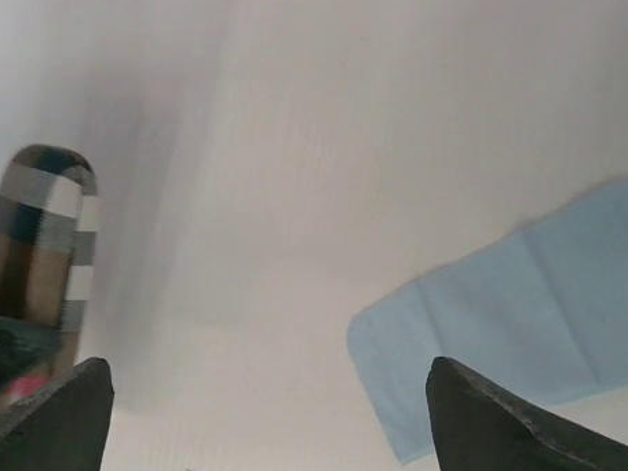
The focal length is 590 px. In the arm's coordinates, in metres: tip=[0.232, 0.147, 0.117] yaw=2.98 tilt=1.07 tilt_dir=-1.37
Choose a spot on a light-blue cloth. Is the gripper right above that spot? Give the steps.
Light-blue cloth: at (590, 306)
Spot straight below the gripper: (425, 358)
Error right in the picture ≈ 0.063 m
Error up in the picture ≈ 0.019 m
Picture right, in the arm's axes = (cos(yaw), sin(yaw)) = (cos(2.98), sin(2.98)) = (-0.987, 0.161)
Picture up, in the arm's axes = (-sin(yaw), cos(yaw)) = (-0.161, -0.987)
Move = error right * picture right + error up * picture up = 0.063 * (-0.987, 0.161) + 0.019 * (-0.161, -0.987) = (-0.065, -0.009) m
New position = tip + move = (0.232, 0.147) + (-0.065, -0.009) = (0.167, 0.138) m
Distance to move = sqrt((-0.065)^2 + (-0.009)^2) = 0.066 m
Lined up (within 0.02 m)? 0.066 >= 0.02, so no
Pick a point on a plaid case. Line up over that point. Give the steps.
Plaid case: at (42, 234)
Spot straight below the gripper: (425, 358)
Error right in the picture ≈ -0.146 m
Error up in the picture ≈ 0.054 m
Picture right, in the arm's axes = (cos(yaw), sin(yaw)) = (cos(2.98), sin(2.98)) = (-0.987, 0.161)
Picture up, in the arm's axes = (-sin(yaw), cos(yaw)) = (-0.161, -0.987)
Move = error right * picture right + error up * picture up = -0.146 * (-0.987, 0.161) + 0.054 * (-0.161, -0.987) = (0.135, -0.077) m
New position = tip + move = (0.232, 0.147) + (0.135, -0.077) = (0.367, 0.070) m
Distance to move = sqrt(0.135^2 + (-0.077)^2) = 0.155 m
Lined up before the move (within 0.02 m)? 0.155 >= 0.02, so no
